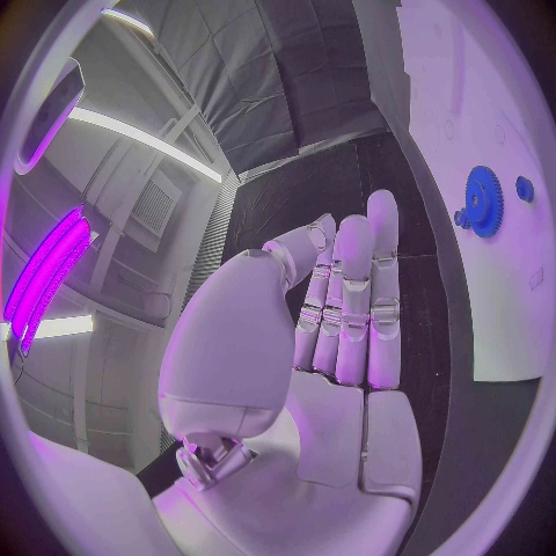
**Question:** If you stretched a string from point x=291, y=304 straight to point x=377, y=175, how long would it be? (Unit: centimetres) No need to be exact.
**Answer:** 80 centimetres

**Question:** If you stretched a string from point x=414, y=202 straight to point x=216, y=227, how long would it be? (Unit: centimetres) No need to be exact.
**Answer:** 152 centimetres

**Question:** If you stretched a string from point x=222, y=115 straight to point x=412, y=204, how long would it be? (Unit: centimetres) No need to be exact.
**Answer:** 139 centimetres

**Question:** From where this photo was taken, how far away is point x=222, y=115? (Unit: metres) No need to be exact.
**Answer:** 0.93 metres

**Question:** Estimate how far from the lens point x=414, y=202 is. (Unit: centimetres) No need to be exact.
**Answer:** 63 centimetres

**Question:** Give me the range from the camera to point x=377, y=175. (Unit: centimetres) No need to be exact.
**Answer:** 77 centimetres

